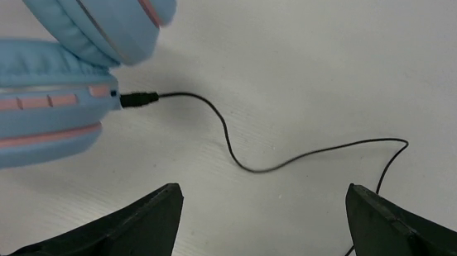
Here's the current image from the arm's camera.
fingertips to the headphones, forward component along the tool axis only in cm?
6.3

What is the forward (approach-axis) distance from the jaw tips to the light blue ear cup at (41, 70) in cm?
4.5

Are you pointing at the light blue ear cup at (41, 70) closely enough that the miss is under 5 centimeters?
No

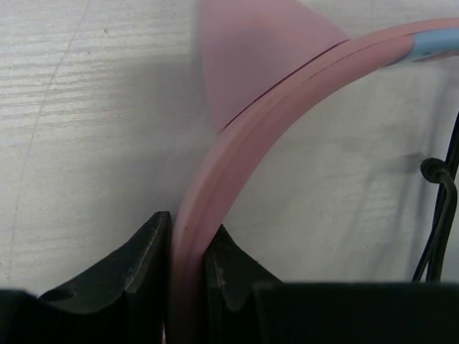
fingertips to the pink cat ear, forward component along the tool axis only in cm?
2.6

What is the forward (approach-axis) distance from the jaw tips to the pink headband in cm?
1.8

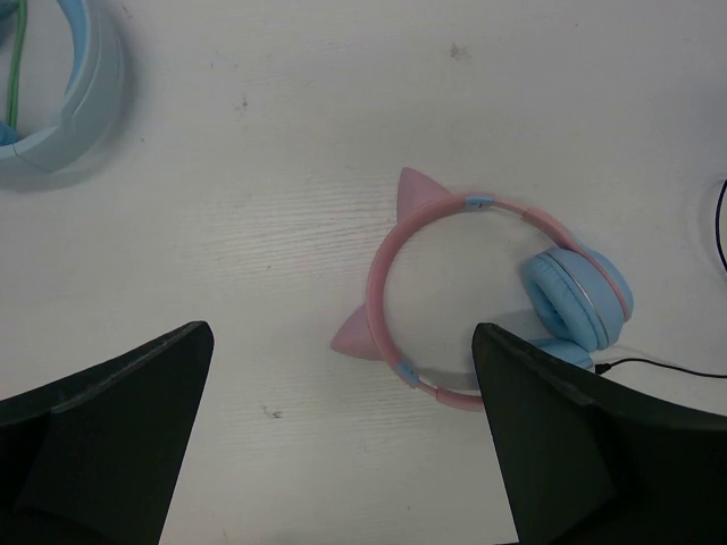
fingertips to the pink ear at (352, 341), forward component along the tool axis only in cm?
12.5

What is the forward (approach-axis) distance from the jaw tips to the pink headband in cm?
21.9

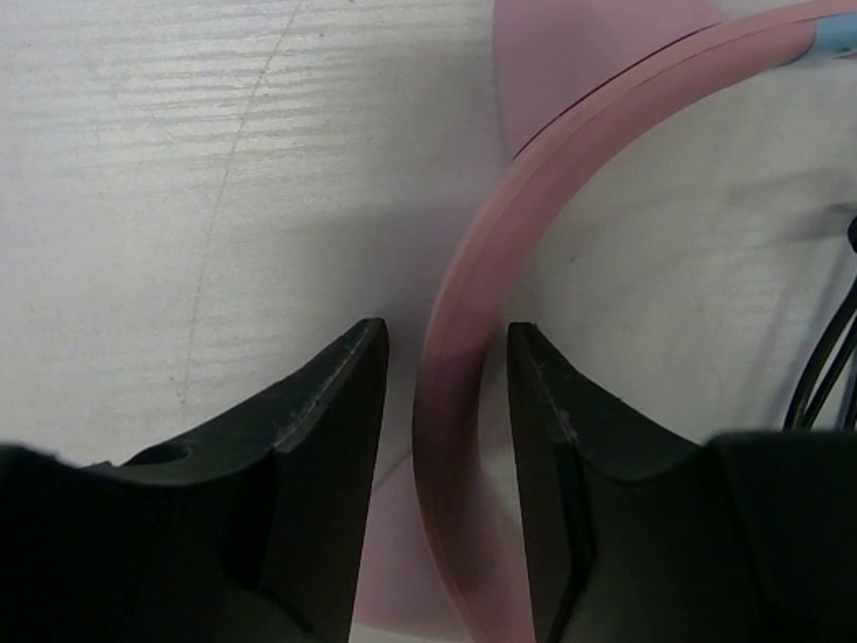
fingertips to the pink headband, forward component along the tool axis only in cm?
3.7

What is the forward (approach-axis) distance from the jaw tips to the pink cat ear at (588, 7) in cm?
4.5

